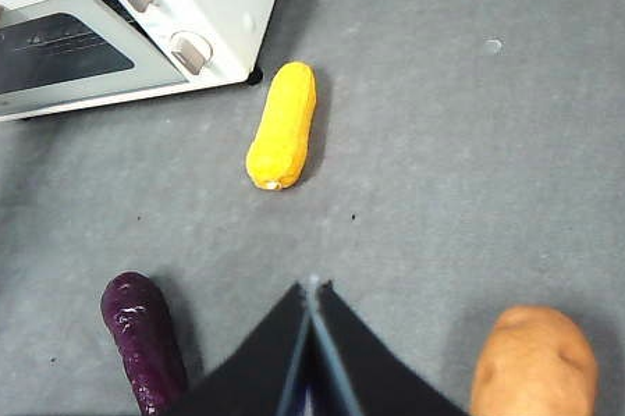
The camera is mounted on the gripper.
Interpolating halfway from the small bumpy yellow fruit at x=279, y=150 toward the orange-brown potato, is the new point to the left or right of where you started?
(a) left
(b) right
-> b
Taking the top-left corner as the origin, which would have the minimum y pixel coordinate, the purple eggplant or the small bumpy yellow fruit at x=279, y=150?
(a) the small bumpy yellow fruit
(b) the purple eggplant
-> a
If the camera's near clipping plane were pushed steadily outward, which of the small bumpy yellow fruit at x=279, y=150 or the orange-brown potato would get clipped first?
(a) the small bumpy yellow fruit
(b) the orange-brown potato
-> b
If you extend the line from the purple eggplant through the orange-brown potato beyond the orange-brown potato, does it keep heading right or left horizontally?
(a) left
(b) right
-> b
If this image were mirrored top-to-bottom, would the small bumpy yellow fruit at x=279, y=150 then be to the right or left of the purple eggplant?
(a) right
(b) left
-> a
